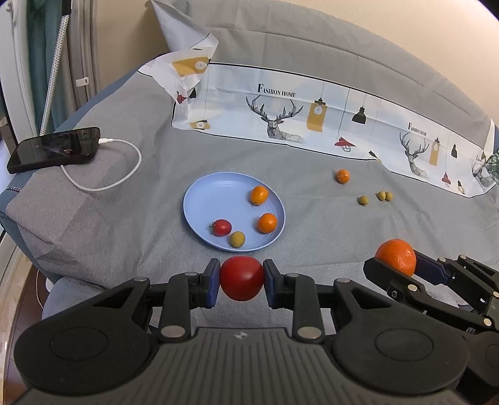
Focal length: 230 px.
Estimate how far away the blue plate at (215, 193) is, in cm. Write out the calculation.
True span ≈ 19.5 cm
Edges: (183, 212), (284, 212)
Span in pixels = 284 - 183 = 101 px
Depth = focal length × true span / span in pixels = 230 × 19.5 / 101 = 44.4 cm
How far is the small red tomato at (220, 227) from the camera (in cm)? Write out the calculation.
True span ≈ 3.6 cm
Edges: (211, 231), (230, 224)
Span in pixels = √((230 - 211)² + (231 - 224)²) = 20 px
Depth = focal length × true span / span in pixels = 230 × 3.6 / 20 = 41.4 cm
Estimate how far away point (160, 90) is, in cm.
48.6
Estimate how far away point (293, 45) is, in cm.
58.7
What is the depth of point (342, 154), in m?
0.692
